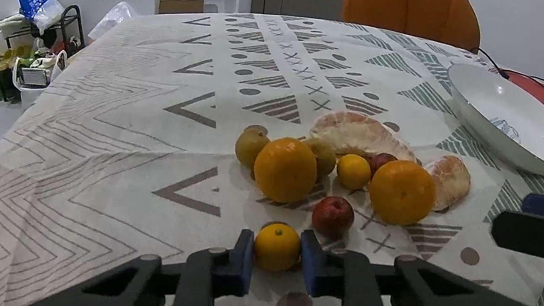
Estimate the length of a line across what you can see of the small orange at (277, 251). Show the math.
True size ≈ 2.4 cm
Edges: (277, 222), (277, 272)
Apparent size = 272 - 222 = 50 px
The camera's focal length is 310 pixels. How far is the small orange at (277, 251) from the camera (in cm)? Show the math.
Distance = focal length · true size / apparent size = 310 · 2.4 / 50 = 14.9 cm
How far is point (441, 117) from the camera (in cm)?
30.3
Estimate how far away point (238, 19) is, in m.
0.45
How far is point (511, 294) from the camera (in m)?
0.15
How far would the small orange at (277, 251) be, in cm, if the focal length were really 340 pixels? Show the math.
Distance = focal length · true size / apparent size = 340 · 2.4 / 50 = 16.3 cm
